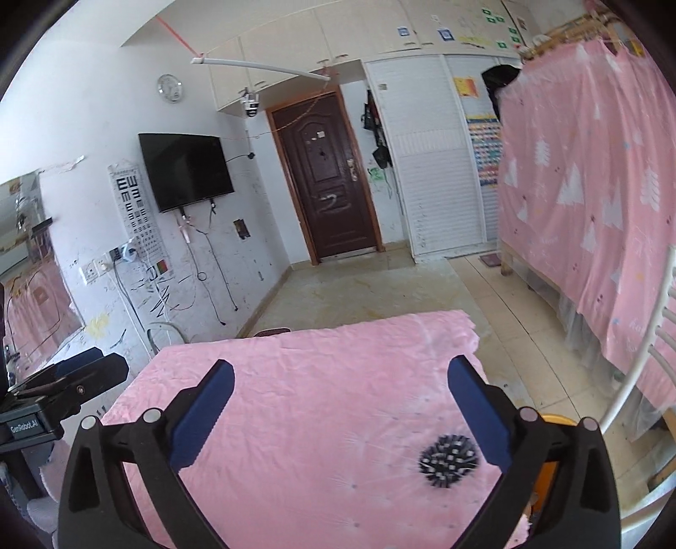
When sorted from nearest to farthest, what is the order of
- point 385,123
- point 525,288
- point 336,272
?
1. point 525,288
2. point 385,123
3. point 336,272

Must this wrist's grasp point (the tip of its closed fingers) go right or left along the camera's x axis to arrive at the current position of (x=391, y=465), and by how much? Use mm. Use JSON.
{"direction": "right", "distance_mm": 42}

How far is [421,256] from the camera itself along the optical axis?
245.1 cm

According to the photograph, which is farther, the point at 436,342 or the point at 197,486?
the point at 436,342

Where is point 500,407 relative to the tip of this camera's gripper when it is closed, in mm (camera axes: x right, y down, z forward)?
(51, 2, -63)

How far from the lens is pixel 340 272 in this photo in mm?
2789

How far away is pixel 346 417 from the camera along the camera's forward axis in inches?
9.45

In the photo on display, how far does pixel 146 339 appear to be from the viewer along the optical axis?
1077mm

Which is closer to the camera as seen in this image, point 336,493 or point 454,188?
point 336,493

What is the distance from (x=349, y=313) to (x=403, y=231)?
1.458m

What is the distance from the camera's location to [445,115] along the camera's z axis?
180.8 centimetres

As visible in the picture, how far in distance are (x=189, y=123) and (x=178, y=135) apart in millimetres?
313

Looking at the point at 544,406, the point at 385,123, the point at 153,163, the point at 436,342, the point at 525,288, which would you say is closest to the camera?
the point at 436,342

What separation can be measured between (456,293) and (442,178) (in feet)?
3.565

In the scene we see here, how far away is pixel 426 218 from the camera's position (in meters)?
2.278

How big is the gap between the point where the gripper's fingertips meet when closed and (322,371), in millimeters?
201

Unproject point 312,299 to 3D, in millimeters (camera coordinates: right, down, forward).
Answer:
(-243, 104, 2364)

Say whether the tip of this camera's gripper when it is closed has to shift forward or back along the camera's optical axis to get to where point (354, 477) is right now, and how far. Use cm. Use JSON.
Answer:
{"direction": "forward", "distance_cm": 4.5}

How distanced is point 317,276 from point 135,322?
2019 millimetres

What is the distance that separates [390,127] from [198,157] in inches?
63.64

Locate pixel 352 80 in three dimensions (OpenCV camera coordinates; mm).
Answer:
(148, -2267, 2156)

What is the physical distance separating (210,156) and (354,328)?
2.089m

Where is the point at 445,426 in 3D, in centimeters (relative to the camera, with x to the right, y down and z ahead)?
(9.4, 12.2, 19.2)

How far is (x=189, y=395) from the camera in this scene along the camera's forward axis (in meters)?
0.077

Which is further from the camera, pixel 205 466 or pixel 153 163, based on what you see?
pixel 153 163

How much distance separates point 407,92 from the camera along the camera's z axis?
1764 millimetres

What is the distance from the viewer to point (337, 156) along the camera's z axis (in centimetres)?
270.3
